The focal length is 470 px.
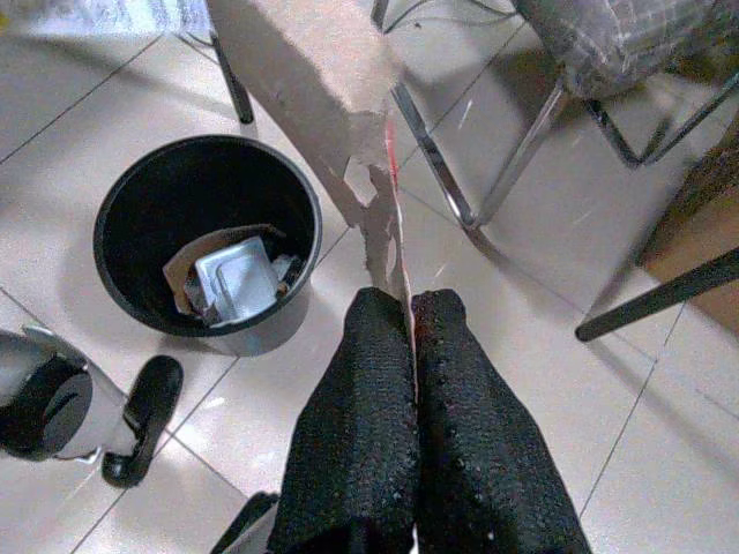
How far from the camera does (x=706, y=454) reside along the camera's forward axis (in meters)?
0.750

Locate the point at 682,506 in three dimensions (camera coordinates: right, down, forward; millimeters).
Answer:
(473, 354, 722)

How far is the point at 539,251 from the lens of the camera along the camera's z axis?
2.779ft

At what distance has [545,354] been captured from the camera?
786 millimetres

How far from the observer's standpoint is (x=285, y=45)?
99mm

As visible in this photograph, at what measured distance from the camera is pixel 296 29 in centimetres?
9.8

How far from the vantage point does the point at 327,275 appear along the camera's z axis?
0.794 m

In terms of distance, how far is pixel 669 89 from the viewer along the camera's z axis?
973 mm

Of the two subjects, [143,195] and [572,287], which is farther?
[572,287]

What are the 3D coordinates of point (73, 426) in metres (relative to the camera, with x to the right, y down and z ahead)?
(-0.264, 0.133, 0.410)

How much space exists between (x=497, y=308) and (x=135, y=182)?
0.582 metres

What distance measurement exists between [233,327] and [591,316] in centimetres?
61.3

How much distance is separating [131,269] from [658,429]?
0.822m

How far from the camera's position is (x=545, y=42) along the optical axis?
488mm

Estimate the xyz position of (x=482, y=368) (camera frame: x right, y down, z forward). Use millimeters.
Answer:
(16, 14, 71)

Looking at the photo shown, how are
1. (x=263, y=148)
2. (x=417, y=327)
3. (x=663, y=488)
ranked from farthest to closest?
1. (x=663, y=488)
2. (x=263, y=148)
3. (x=417, y=327)

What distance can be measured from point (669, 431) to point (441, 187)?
0.555m

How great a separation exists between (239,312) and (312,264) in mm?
223

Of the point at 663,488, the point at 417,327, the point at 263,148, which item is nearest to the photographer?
the point at 417,327

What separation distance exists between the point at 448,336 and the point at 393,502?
0.095 ft

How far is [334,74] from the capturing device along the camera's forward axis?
0.307ft

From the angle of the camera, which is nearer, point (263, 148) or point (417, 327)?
point (417, 327)

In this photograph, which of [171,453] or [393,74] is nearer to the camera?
[393,74]
